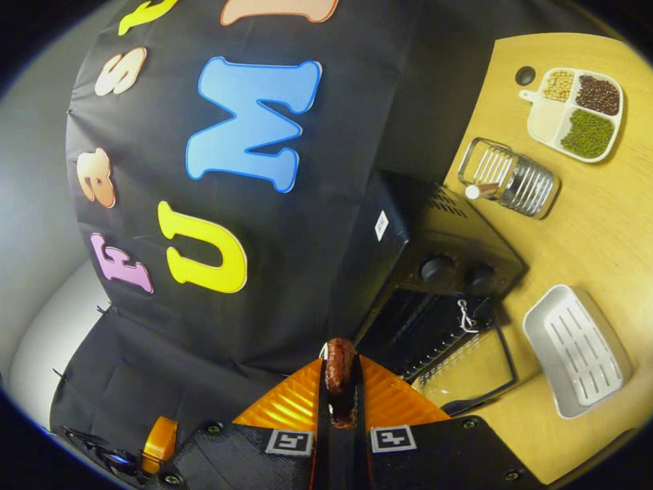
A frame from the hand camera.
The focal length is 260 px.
[request] the spot at (x=140, y=185) vs the spot at (x=215, y=69), which is further away
[reply] the spot at (x=140, y=185)
[request] Estimate the camera's range to the spot at (x=190, y=176).
[reply] 577 millimeters
[request] What's the z-distance of the spot at (x=295, y=229) from the camera?
[reply] 644 millimeters
[request] depth of the spot at (x=543, y=314)
[reply] 203 millimeters
[request] Is the distance from the camera to the spot at (x=327, y=268) greater than the distance to the spot at (x=212, y=100)? Answer yes or no.
[reply] yes
[request] What's the spatial distance between the spot at (x=543, y=314) and the spot at (x=295, y=229)?
[reply] 563 millimeters
